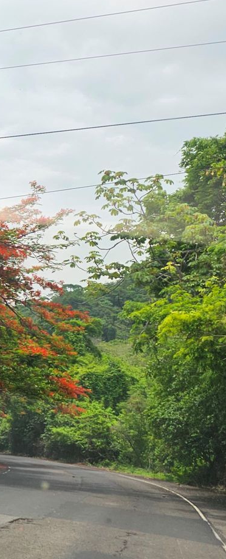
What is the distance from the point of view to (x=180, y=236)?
13.4 meters

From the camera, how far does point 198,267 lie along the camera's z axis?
45.3ft

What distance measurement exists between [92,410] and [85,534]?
32396 millimetres

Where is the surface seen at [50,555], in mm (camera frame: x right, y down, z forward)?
(-741, 3280, 7274)

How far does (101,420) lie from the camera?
4019cm

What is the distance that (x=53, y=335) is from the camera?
1880 cm

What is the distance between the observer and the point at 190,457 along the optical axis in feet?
88.2

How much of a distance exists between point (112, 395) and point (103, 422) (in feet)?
18.6

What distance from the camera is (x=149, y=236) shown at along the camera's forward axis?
1371 cm

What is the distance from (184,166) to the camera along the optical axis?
1761cm

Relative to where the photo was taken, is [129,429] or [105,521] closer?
[105,521]

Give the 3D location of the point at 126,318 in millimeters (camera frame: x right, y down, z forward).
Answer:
(330, 940, 14760)

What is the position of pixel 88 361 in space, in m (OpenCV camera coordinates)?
(-1.93, 6.41, 47.73)

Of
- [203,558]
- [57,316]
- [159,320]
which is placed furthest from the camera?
[57,316]

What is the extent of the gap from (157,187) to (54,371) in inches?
278

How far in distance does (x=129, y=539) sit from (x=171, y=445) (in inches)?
715

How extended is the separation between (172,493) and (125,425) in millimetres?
17421

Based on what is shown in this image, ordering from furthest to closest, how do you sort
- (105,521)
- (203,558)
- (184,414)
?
(184,414) → (105,521) → (203,558)

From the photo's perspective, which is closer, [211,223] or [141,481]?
[211,223]

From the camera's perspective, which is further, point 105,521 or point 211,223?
point 211,223

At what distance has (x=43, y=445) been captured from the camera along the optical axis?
4643 centimetres

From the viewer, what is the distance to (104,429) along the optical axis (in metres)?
40.0

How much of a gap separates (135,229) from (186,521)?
624cm
